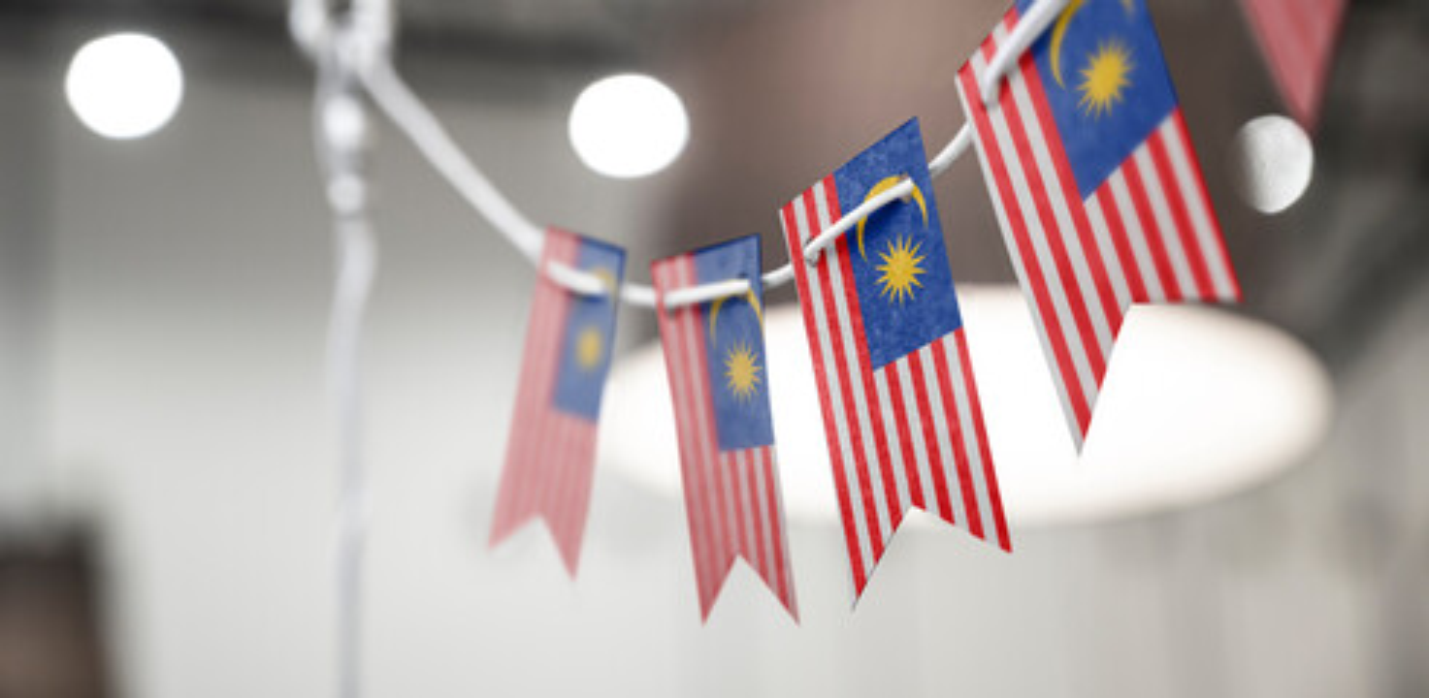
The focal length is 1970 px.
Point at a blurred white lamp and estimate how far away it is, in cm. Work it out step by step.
Location: (1130, 455)
Opposite edges: (606, 426), (1328, 408)
Size in the image = √((1328 − 606)² + (426 − 408)²) = 722 px
True size ≈ 58.0 cm
Depth = focal length × true size / size in the image = 1970 × 58.0 / 722 = 158.3 cm
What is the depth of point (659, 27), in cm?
218.4
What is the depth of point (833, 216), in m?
1.241
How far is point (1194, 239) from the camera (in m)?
1.033
